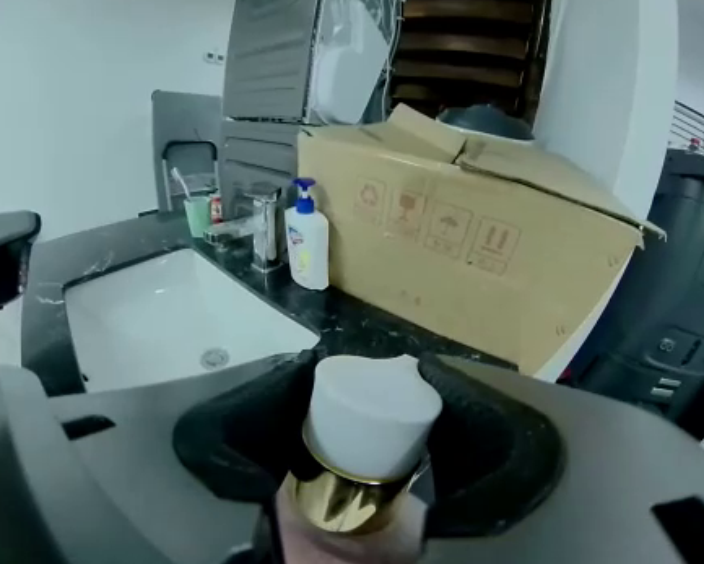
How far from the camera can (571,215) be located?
0.660 feet

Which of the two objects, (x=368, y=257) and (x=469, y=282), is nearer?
(x=469, y=282)

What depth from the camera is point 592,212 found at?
0.19 metres

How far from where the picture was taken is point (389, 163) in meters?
0.29

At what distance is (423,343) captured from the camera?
0.38 m

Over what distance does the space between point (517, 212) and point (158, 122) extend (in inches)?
92.23

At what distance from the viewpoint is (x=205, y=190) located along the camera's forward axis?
196.9 cm

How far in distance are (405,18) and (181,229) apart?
75.98 inches

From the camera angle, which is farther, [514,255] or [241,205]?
[241,205]

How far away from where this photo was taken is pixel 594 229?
19.4 cm

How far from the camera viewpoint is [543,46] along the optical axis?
0.96 metres

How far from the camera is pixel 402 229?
335mm

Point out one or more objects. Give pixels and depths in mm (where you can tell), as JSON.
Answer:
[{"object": "bottle", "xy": [366, 426]}, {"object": "cardboard box", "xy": [493, 241], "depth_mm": 268}]

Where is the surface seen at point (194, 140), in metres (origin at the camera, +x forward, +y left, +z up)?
(1.691, 1.389, 1.151)

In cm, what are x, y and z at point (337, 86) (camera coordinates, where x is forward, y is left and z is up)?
(62.0, 5.4, 60.7)

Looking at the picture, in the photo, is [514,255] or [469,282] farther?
[469,282]

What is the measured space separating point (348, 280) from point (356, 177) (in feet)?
0.63

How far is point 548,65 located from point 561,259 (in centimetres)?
208.5
